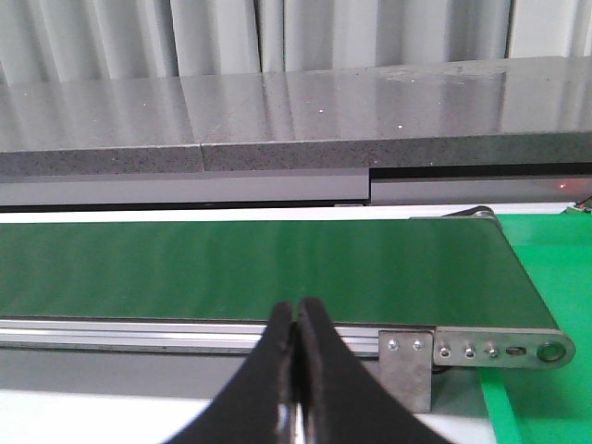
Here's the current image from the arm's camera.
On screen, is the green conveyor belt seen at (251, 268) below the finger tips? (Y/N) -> N.
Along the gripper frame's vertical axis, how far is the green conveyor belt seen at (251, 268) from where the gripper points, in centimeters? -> 10.1 centimeters down.
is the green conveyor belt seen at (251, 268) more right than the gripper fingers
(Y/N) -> N.
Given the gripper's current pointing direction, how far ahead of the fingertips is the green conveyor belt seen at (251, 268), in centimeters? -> 22.9 centimeters.
